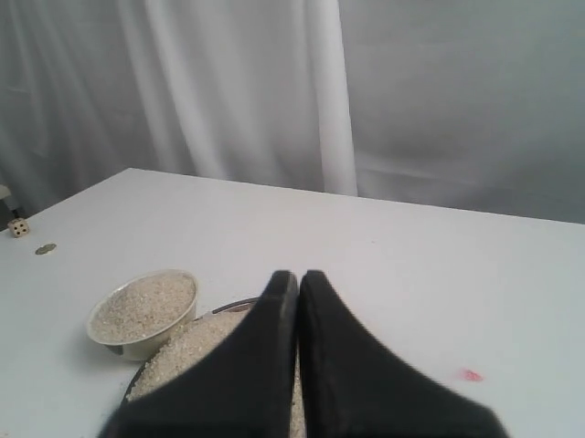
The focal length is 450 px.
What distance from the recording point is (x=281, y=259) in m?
0.642

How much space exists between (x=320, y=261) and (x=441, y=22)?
40.8cm

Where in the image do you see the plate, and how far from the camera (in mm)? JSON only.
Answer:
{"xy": [234, 307], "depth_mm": 510}

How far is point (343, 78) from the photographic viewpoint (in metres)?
0.772

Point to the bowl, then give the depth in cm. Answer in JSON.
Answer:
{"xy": [138, 343], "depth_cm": 47.0}

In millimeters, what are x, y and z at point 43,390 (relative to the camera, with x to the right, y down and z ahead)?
(-273, 208, 500)

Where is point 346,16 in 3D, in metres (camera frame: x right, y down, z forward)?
(0.091, -0.306, 0.749)

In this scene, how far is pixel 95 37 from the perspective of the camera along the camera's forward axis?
107.0 centimetres

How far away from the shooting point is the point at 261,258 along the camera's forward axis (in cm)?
65.4

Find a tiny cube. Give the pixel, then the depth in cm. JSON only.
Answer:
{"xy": [16, 226], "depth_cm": 89.7}

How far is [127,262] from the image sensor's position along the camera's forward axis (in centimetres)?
71.9

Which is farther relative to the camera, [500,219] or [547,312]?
[500,219]

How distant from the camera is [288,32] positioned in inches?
30.58

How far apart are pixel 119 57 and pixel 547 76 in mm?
882

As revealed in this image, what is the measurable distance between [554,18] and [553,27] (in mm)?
12

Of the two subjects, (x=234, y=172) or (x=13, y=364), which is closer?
(x=13, y=364)

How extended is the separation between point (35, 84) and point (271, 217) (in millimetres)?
969

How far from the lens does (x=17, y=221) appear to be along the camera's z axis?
0.911 metres

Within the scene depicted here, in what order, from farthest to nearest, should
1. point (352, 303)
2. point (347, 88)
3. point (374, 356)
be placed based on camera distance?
point (347, 88) → point (352, 303) → point (374, 356)

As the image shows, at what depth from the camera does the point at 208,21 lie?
0.857m
